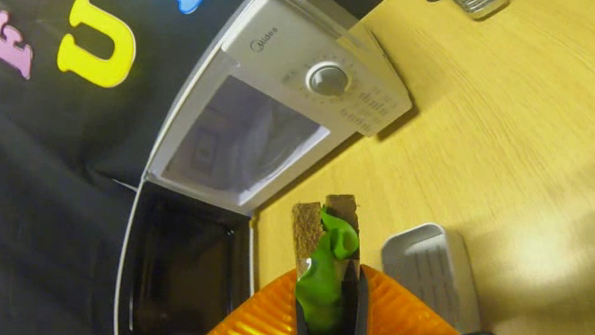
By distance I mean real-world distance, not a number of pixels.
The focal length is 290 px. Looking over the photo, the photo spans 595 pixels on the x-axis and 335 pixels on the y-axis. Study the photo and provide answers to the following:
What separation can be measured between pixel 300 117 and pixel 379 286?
1.131ft

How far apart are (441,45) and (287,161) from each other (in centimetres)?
32.7

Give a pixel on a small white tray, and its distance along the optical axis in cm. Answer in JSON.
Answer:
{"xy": [433, 263], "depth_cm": 23.7}

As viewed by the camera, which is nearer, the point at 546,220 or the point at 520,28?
the point at 546,220

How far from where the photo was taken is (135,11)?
0.573 m

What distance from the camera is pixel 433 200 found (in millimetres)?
284

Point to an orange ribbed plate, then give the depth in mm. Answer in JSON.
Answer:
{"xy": [397, 317], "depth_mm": 90}

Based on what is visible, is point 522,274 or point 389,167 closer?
point 522,274

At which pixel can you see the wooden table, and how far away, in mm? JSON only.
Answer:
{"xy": [558, 124], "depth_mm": 189}

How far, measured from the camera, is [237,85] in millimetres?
336

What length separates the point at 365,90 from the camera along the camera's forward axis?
1.021 ft

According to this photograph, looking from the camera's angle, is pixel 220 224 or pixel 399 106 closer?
pixel 399 106

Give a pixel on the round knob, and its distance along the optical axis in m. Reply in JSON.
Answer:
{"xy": [328, 79], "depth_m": 0.290}

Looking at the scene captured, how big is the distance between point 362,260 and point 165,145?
1.080ft

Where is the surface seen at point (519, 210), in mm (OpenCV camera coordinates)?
(190, 47, 200)

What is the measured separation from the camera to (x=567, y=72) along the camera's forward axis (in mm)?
187

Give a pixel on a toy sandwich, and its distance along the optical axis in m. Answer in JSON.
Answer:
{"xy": [327, 268], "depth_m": 0.117}

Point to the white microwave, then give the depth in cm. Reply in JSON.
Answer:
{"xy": [289, 79], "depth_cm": 29.5}

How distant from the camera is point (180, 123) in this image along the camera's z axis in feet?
1.243

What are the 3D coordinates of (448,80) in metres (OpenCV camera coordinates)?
(0.194, -0.130, 0.330)

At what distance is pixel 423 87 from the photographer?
36.4cm

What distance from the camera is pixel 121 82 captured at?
2.423 feet

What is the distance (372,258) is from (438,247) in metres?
0.096
